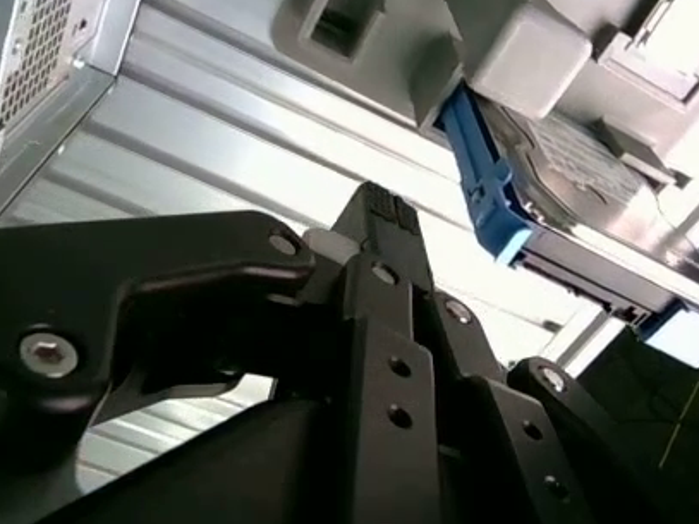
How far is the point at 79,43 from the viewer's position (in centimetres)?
30.7

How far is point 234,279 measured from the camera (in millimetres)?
103

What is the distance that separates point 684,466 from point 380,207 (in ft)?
6.183

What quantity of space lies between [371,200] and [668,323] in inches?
5.49

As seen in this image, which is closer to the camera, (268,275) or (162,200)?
(268,275)

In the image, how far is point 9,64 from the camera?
0.179 m

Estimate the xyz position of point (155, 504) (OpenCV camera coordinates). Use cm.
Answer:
(-1.9, 2.4, 6.6)

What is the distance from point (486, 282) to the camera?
0.427 metres

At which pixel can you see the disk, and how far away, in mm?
(596, 232), 232 mm

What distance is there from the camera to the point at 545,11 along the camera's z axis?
0.651 ft

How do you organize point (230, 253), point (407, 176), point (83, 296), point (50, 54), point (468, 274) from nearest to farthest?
1. point (83, 296)
2. point (230, 253)
3. point (50, 54)
4. point (407, 176)
5. point (468, 274)

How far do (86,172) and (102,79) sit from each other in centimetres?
7.1

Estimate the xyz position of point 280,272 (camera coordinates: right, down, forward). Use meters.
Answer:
(-0.011, 0.002, 0.111)

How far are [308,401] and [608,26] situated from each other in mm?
303

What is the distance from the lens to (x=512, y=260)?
23.0 centimetres

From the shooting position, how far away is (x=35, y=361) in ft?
0.228

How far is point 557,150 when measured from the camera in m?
0.285

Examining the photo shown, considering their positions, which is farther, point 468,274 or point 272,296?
point 468,274
